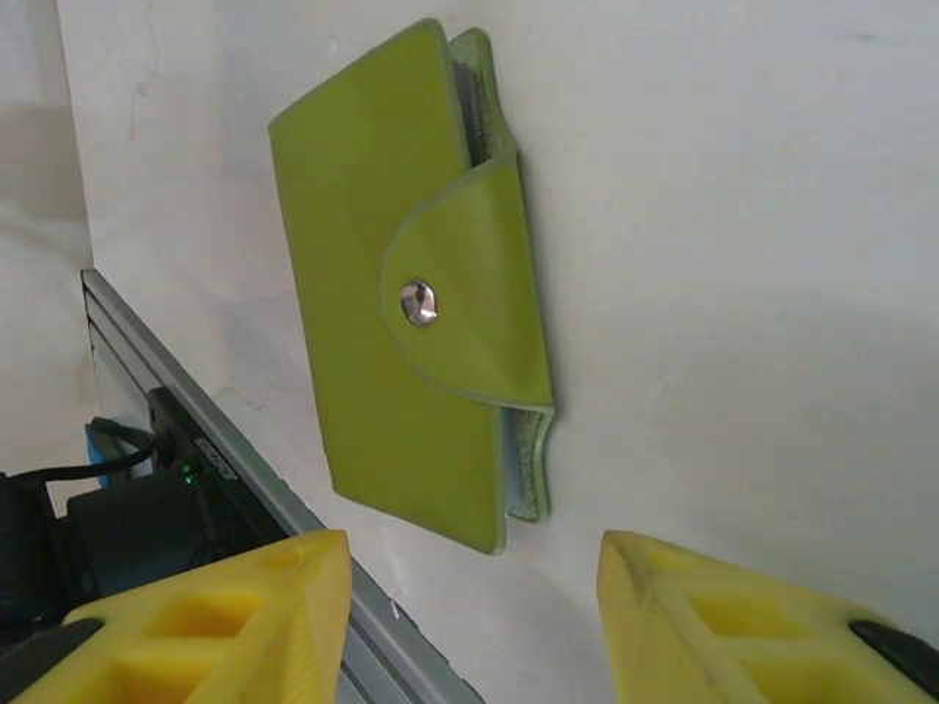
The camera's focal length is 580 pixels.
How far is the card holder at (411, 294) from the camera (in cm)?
12.4
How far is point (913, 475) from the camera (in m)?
0.076
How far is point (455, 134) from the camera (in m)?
0.109
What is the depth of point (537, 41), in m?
0.107
